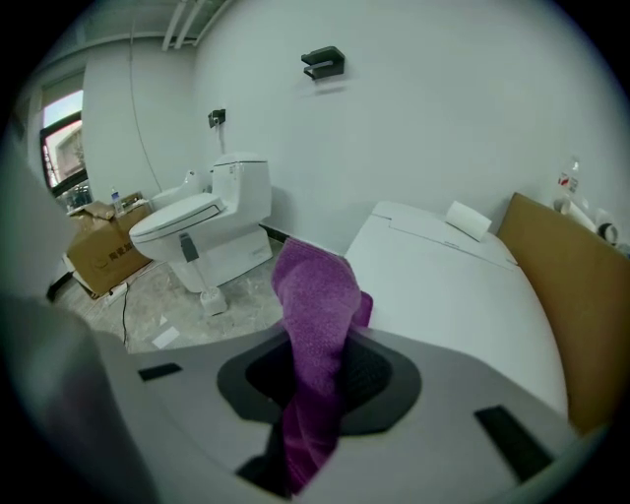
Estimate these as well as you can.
Q: Where in the image can you see the cloth?
A: [317, 336]
